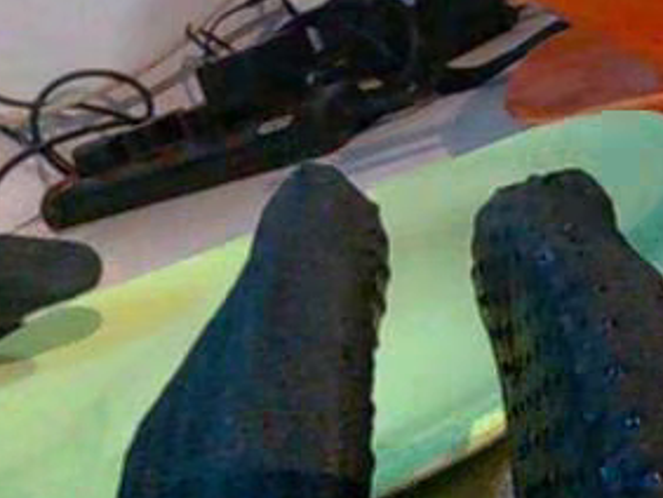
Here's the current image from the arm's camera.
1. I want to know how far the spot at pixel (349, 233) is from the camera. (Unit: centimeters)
roughly 9.0 centimeters
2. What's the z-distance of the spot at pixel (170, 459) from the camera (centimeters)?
roughly 6.6 centimeters
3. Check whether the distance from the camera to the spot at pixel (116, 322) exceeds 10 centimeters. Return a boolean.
true
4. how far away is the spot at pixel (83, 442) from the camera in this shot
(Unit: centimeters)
roughly 25.6 centimeters
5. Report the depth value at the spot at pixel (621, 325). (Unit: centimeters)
roughly 7.2 centimeters
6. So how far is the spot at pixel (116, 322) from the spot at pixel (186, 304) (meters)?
roughly 0.023 meters
